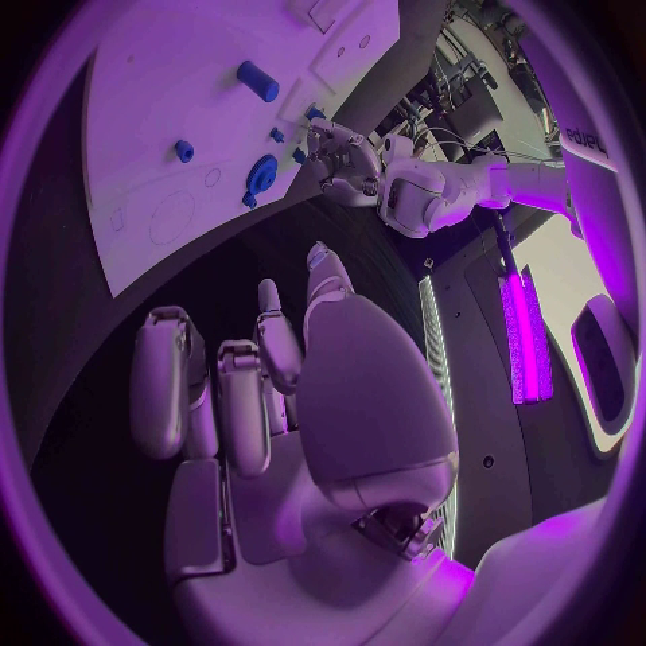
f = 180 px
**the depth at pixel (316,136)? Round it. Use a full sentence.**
Pixel (316,136) sits 0.22 meters from the camera.

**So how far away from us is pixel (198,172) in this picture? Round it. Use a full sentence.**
Pixel (198,172) is at a depth of 0.15 meters.

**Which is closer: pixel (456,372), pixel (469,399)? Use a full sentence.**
Between pixel (456,372) and pixel (469,399), the one that comes first in depth is pixel (469,399).

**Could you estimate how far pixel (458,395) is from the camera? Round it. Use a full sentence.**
From the lens, pixel (458,395) is about 1.21 meters away.

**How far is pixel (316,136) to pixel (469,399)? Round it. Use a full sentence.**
Measured in 3D, the distance from pixel (316,136) to pixel (469,399) is 1.67 meters.

